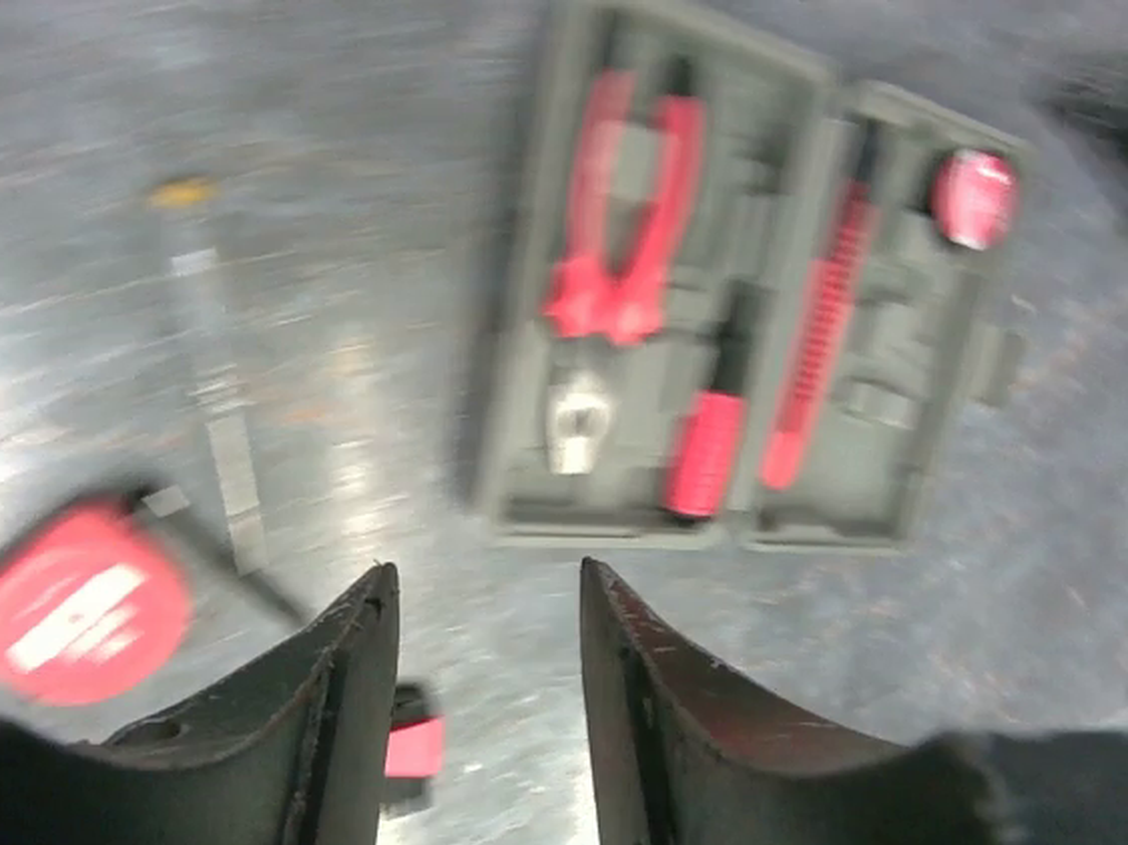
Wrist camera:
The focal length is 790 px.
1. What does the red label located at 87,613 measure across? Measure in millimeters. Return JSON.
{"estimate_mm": 61}
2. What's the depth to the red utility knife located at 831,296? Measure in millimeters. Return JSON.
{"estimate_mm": 342}
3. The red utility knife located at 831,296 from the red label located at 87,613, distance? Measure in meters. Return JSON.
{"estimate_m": 0.317}
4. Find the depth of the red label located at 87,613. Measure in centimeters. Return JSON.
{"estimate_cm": 25.0}
